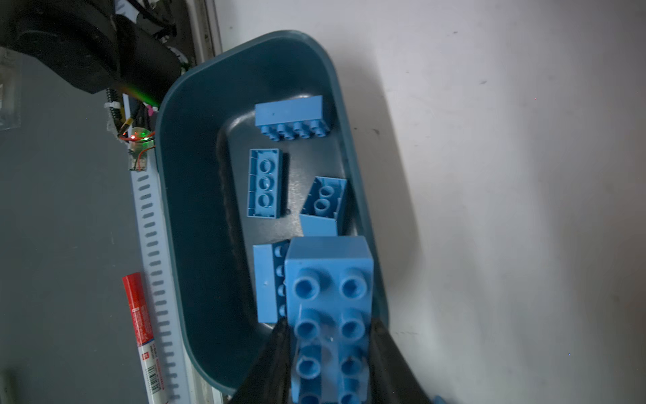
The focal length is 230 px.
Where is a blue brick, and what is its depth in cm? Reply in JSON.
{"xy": [265, 159], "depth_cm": 22.7}
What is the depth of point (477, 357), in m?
0.185
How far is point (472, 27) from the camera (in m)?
0.197
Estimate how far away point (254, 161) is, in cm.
23.2
